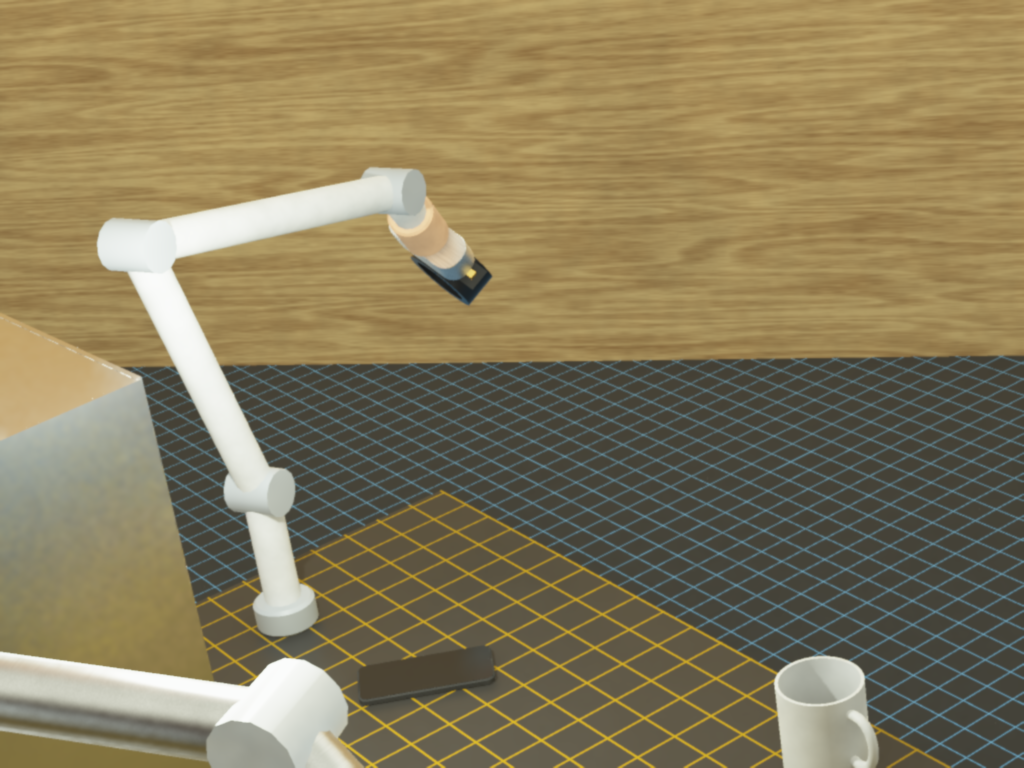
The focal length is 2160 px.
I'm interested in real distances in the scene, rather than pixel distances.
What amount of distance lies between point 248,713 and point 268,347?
11.036 ft

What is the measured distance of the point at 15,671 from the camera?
1.736 metres

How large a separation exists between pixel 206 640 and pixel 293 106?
7.622 ft

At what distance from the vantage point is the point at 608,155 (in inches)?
178.82

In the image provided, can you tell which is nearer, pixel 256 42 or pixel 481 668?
pixel 481 668

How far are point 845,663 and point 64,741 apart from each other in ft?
2.559

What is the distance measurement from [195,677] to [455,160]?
255.5 centimetres

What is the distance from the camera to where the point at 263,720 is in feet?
5.431

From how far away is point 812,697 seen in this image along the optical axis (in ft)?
7.158

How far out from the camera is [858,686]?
2.143m

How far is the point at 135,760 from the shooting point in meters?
2.198

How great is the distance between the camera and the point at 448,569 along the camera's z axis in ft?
8.630

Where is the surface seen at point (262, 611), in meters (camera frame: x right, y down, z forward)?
(-0.293, 0.267, 2.534)

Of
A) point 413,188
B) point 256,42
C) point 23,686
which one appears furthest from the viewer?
point 256,42

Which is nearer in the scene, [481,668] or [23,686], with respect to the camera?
[23,686]

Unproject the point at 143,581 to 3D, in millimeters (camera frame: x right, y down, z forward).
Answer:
(-368, 197, 2151)

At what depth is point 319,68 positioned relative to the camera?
463.7 cm

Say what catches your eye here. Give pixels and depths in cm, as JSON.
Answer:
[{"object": "phone", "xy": [425, 675], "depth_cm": 240.4}]
